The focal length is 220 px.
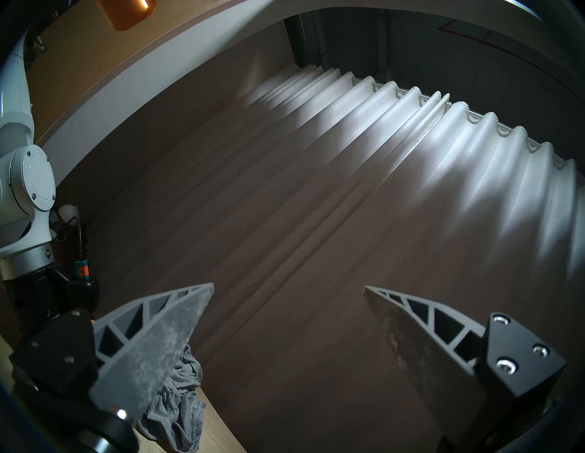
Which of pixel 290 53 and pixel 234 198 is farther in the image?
pixel 290 53

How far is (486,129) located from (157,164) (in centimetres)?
267.8

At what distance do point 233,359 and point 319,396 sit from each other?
15.53 inches

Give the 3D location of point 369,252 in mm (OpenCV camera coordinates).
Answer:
(392, 129, 1073)

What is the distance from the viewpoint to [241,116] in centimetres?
203.9

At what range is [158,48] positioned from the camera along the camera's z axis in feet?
3.160

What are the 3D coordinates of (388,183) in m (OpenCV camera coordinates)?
(0.565, -0.242, 1.236)

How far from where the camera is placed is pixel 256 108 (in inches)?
80.59

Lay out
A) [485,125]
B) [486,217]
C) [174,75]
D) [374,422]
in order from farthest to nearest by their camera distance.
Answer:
[485,125] > [174,75] > [486,217] > [374,422]

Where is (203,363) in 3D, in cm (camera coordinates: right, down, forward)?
(-38.5, 62.1, 93.8)

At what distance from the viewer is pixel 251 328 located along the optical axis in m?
0.981

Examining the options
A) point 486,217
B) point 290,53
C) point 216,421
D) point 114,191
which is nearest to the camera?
point 216,421

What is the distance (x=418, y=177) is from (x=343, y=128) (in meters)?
0.664

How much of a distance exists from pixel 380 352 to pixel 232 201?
3.790 feet

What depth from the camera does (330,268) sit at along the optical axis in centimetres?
105.9

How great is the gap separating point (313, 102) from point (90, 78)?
1.712 metres

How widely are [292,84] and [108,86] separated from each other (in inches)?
66.64

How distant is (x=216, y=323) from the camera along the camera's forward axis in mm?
1037

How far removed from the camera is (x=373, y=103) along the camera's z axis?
1.642 meters

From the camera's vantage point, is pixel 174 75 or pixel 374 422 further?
pixel 174 75

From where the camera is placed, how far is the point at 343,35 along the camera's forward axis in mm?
2890

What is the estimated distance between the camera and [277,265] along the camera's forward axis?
1112 millimetres

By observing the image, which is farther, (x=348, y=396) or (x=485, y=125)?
(x=485, y=125)
